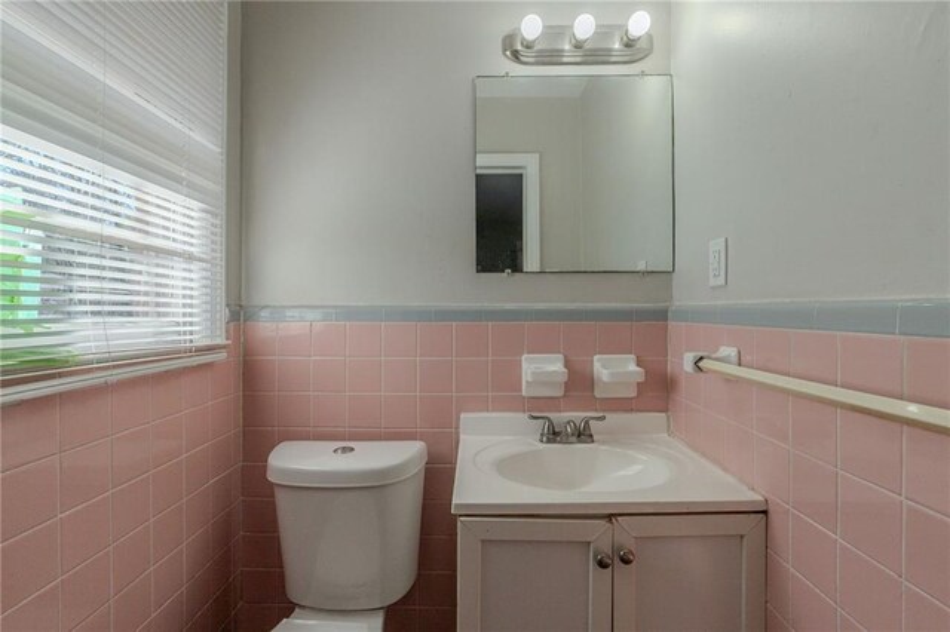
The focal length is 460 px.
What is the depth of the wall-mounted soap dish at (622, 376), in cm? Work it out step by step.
Edges: (593, 376), (645, 376)
True size ≈ 16.5 cm
Size in pixels = 645 - 593 = 52 px
Distance from the camera = focal length · true size / size in pixels = 460 · 16.5 / 52 = 146.0 cm
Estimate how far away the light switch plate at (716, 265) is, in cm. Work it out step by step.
Edges: (718, 238), (718, 287)
True size ≈ 12.7 cm
Size in pixels = 287 - 238 = 49 px
Distance from the camera = focal length · true size / size in pixels = 460 · 12.7 / 49 = 119.2 cm
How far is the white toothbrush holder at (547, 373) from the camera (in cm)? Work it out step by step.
Edges: (521, 375), (567, 375)
True size ≈ 14.6 cm
Size in pixels = 567 - 521 = 46 px
Distance from the camera = focal length · true size / size in pixels = 460 · 14.6 / 46 = 146.0 cm
